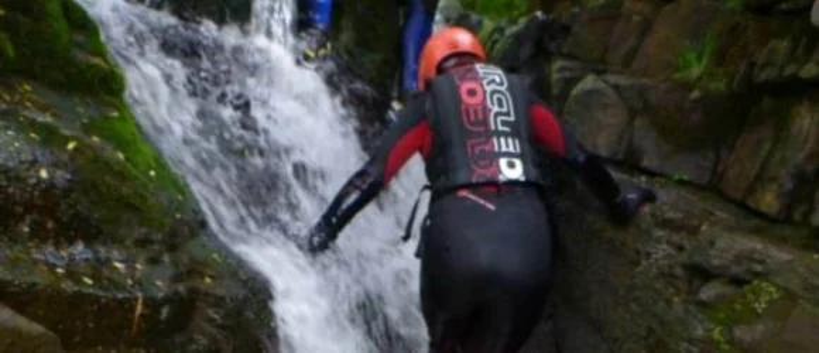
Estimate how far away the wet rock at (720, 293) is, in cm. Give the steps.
Edges: (696, 298), (736, 286)
Physical size ~ 21.3 cm
Apparent size = sqrt((736 - 696)**2 + (298 - 286)**2) = 42 px
Focal length ~ 1060 px
Distance from the camera = focal length * physical size / apparent size = 1060 * 21.3 / 42 = 537.6 cm
